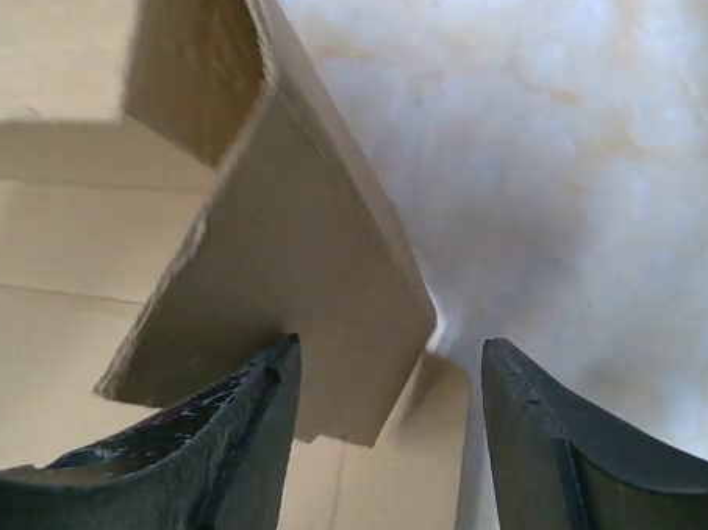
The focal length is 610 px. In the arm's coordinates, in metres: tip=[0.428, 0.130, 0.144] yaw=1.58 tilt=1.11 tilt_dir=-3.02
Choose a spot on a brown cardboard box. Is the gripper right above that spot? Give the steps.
Brown cardboard box: at (92, 39)
Where the gripper would land: (453, 385)
Error right in the picture ≈ -0.045 m
Error up in the picture ≈ 0.057 m
Picture right, in the arm's axes = (cos(yaw), sin(yaw)) = (cos(1.58), sin(1.58)) = (-0.009, 1.000)
Picture up, in the arm's axes = (-sin(yaw), cos(yaw)) = (-1.000, -0.009)
Move = error right * picture right + error up * picture up = -0.045 * (-0.009, 1.000) + 0.057 * (-1.000, -0.009) = (-0.057, -0.046) m
New position = tip + move = (0.428, 0.130) + (-0.057, -0.046) = (0.371, 0.084) m
Distance to move = sqrt((-0.057)^2 + (-0.046)^2) = 0.073 m
Lined up (within 0.02 m)? 0.073 >= 0.02, so no
